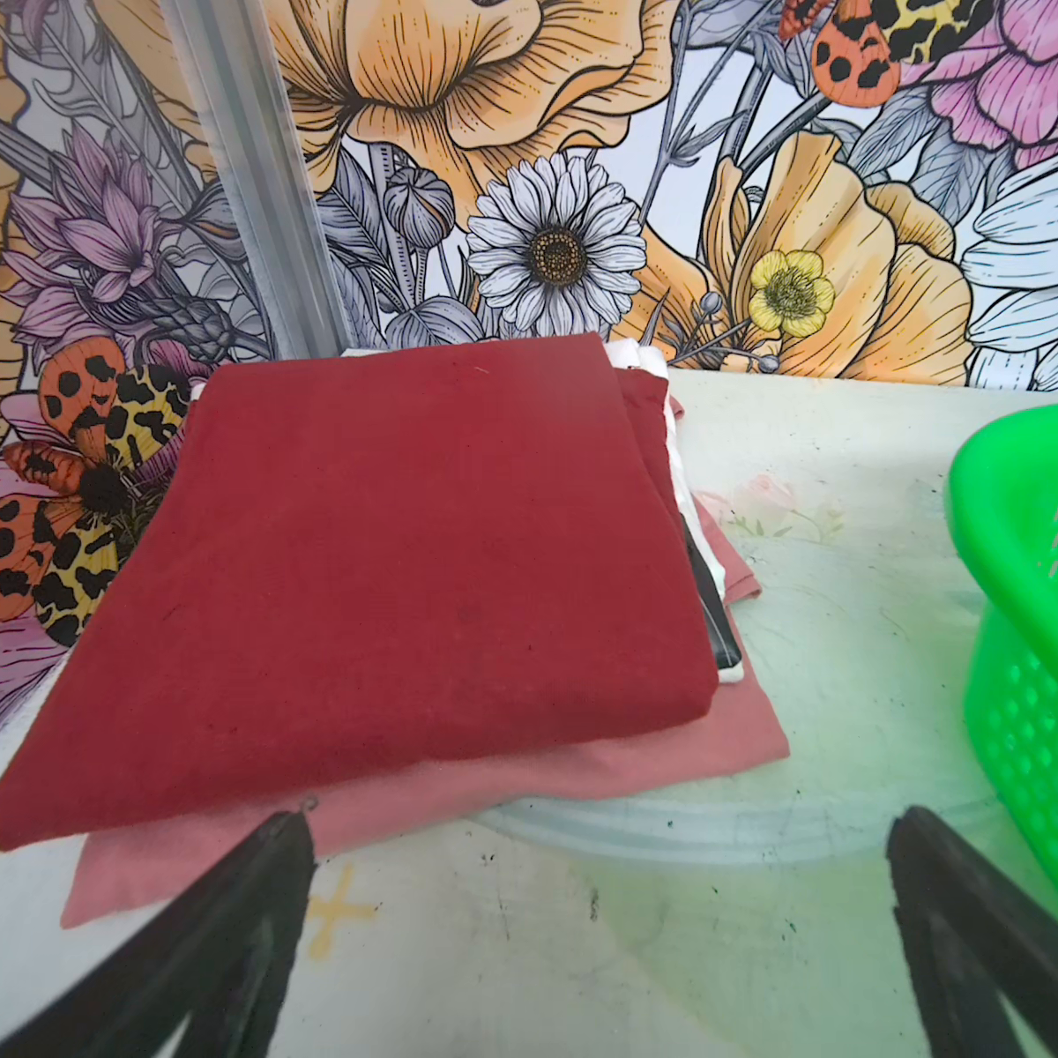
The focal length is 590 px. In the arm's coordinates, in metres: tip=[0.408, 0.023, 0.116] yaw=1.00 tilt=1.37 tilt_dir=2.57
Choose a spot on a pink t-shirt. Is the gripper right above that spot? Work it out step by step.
Pink t-shirt: pixel (555, 778)
Going straight down, the gripper lands at: (597, 1039)
Error right in the picture ≈ -0.014 m
Error up in the picture ≈ 0.060 m
Picture right, in the arm's axes = (cos(yaw), sin(yaw)) = (cos(1.00), sin(1.00)) = (0.540, 0.841)
Picture up, in the arm's axes = (-sin(yaw), cos(yaw)) = (-0.841, 0.540)
Move = error right × picture right + error up × picture up = -0.014 × (0.540, 0.841) + 0.060 × (-0.841, 0.540) = (-0.058, 0.021) m
Goal = tip + move = (0.408, 0.023) + (-0.058, 0.021) = (0.350, 0.044) m
Length of the move = √((-0.058)² + 0.021²) = 0.062 m
Lined up (within 0.02 m)? 0.062 ≥ 0.02, so no
